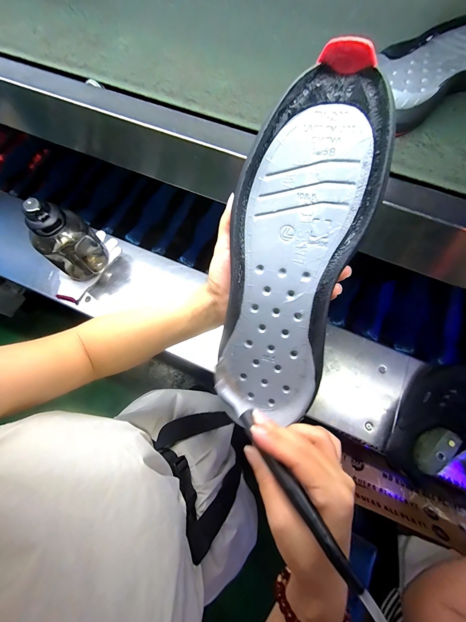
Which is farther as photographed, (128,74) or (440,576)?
(440,576)

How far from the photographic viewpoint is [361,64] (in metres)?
0.18

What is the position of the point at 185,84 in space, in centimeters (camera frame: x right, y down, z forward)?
(-6.3, -30.4, 35.6)

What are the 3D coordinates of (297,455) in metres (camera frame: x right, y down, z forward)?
(0.047, 0.106, 0.193)

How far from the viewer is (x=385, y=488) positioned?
668 millimetres

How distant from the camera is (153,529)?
195 millimetres

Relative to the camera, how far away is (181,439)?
0.39m

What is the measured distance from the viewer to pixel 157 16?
389 mm

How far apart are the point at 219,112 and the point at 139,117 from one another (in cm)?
10.0

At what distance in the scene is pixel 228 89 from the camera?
1.158 feet

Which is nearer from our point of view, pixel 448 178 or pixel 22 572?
pixel 22 572

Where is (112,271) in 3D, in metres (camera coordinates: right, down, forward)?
(-0.311, -0.102, 0.684)

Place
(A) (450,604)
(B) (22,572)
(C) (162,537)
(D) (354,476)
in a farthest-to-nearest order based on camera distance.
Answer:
1. (D) (354,476)
2. (A) (450,604)
3. (C) (162,537)
4. (B) (22,572)

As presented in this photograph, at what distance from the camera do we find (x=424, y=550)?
0.58m

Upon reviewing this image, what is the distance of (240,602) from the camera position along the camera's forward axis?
36.6cm

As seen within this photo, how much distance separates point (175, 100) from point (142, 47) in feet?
0.36

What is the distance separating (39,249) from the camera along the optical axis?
0.56 meters

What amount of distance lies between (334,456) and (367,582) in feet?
2.52

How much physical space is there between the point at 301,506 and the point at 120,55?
54.9 centimetres

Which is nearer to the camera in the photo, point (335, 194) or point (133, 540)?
point (133, 540)

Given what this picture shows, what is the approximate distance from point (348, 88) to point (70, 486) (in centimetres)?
32.8

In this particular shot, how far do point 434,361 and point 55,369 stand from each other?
2.613 feet

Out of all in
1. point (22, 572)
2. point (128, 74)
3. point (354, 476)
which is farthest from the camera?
point (354, 476)
